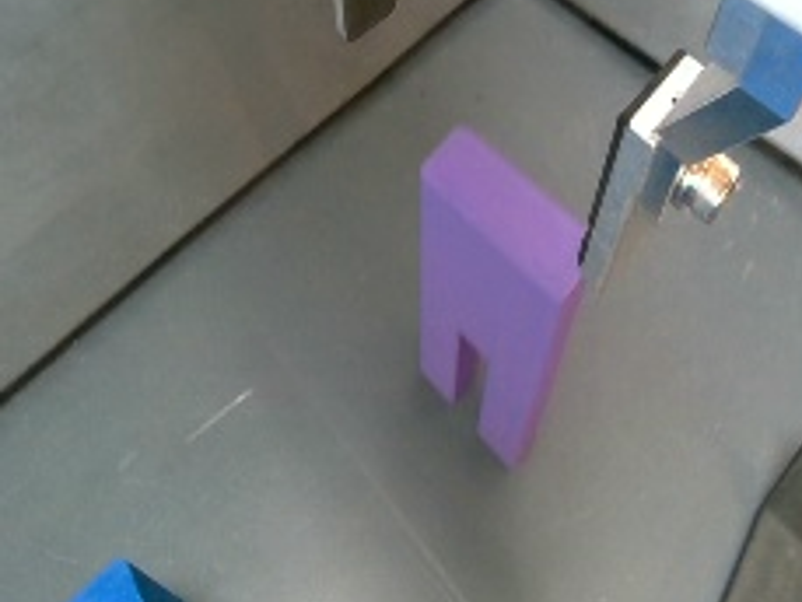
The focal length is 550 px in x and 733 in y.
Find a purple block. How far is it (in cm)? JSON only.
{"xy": [499, 271], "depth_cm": 16.1}
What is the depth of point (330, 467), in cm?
22.4
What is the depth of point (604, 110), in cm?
32.6
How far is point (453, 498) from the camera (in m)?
0.220
